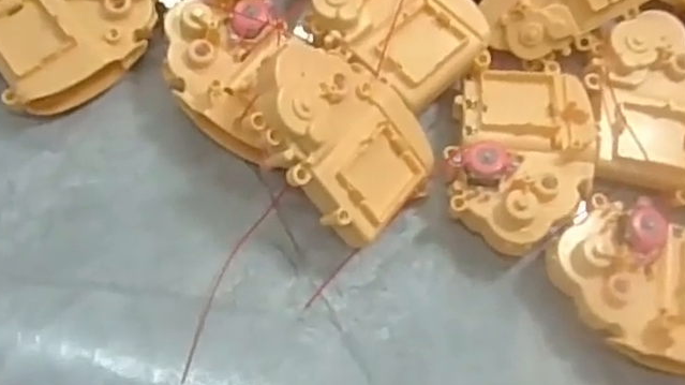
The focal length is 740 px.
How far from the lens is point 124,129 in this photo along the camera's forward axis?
397mm

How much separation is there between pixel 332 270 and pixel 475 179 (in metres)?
0.086

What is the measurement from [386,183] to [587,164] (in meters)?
0.104

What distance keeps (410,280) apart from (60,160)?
7.64 inches

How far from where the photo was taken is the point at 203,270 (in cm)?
37.5

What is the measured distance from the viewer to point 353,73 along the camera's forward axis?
371 millimetres

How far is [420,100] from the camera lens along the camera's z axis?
381 mm

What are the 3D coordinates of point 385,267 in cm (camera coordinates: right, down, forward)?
(2.2, 3.7, 38.5)

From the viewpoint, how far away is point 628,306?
35.8 cm

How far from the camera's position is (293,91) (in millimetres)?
338

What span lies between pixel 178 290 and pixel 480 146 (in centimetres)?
16.5

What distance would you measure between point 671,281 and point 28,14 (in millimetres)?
353

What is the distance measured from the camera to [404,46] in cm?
39.2

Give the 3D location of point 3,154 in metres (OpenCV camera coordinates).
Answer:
(-0.178, -0.021, 0.390)

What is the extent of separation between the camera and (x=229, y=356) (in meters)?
0.365

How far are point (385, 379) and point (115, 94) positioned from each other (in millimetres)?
207

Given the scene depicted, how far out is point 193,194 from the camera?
386 mm

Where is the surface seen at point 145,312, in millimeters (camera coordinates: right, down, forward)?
(-96, 57, 366)
